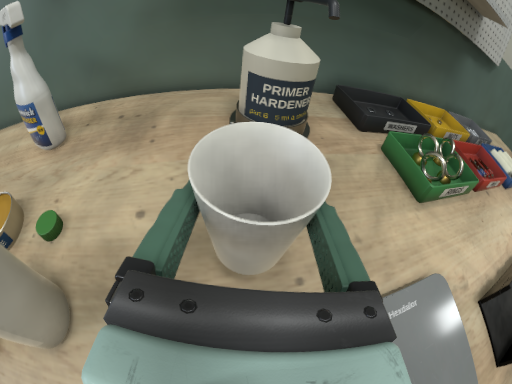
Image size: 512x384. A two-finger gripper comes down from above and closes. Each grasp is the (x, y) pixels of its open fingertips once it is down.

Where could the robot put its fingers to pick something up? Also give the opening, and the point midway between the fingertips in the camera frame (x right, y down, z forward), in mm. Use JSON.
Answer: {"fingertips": [[38, 245], [65, 211]], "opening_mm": 58, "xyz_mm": [-244, 43, 191]}

